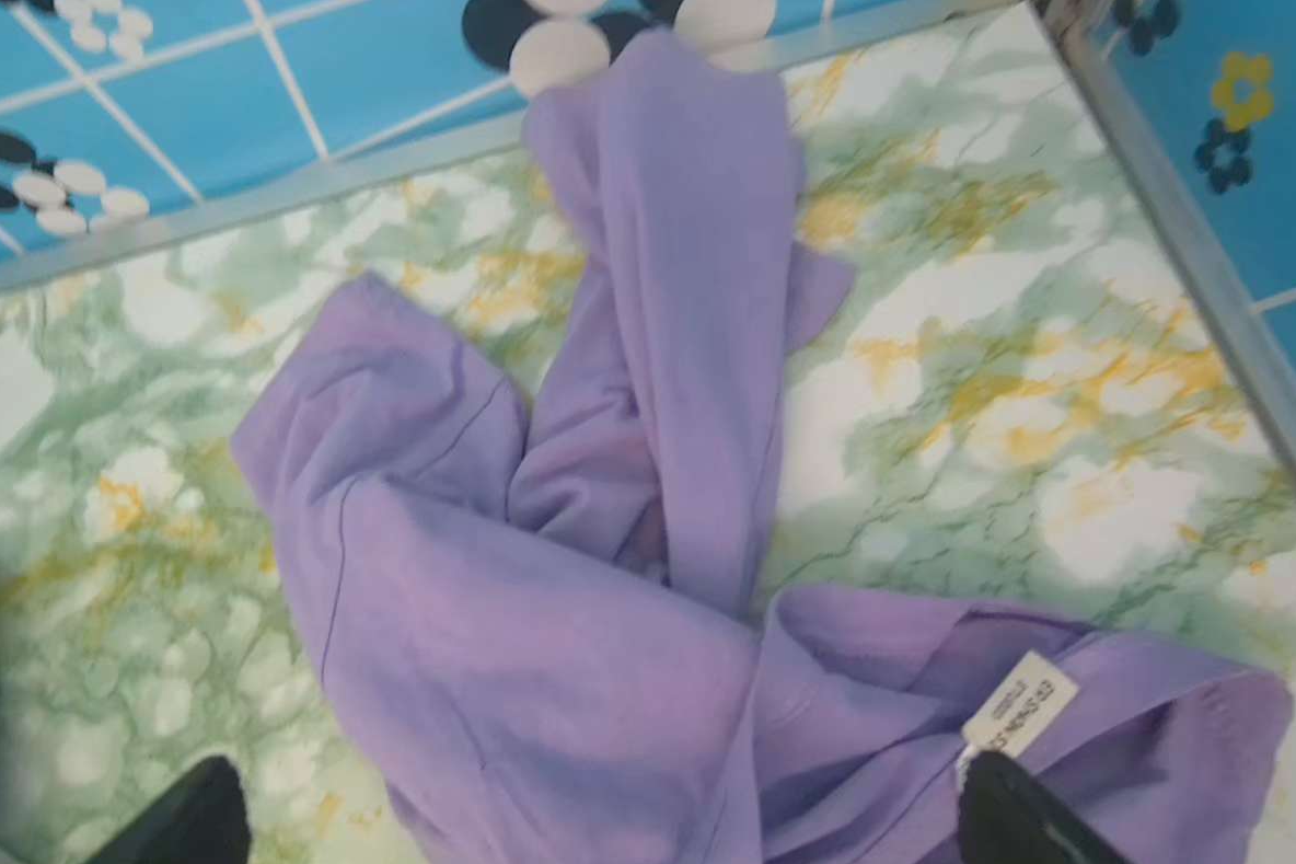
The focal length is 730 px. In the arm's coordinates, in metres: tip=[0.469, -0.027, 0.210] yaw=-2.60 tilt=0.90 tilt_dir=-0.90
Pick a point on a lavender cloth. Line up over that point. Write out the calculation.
Lavender cloth: at (673, 787)
Going straight down, the gripper lands at: (664, 755)
Error right in the picture ≈ 0.003 m
Error up in the picture ≈ -0.007 m
Picture right, in the arm's axes = (cos(yaw), sin(yaw)) = (cos(-2.60), sin(-2.60)) = (-0.857, -0.516)
Picture up, in the arm's axes = (-sin(yaw), cos(yaw)) = (0.516, -0.857)
Move = error right * picture right + error up * picture up = 0.003 * (-0.857, -0.516) + (-0.007) * (0.516, -0.857) = (-0.006, 0.004) m
Goal = tip + move = (0.469, -0.027) + (-0.006, 0.004) = (0.463, -0.023) m
Distance to move = sqrt((-0.006)^2 + 0.004^2) = 0.007 m
Lined up to begin with (within 0.02 m)? 0.007 < 0.02, so yes
